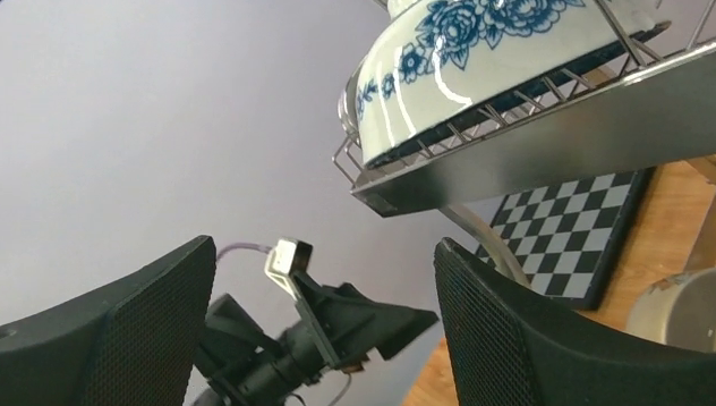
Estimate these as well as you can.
In this photo, of the surface at (154, 292) and the surface at (243, 336), the more distant one is the surface at (243, 336).
The distance from the camera to the surface at (301, 186) comes out to 88.2 centimeters.
The camera depth at the surface at (100, 175) is 79.3 centimeters.
The camera sees the surface at (683, 67) at a depth of 10.9 centimeters.
distance from the surface at (243, 336) to the surface at (683, 67) is roughly 45.7 centimeters
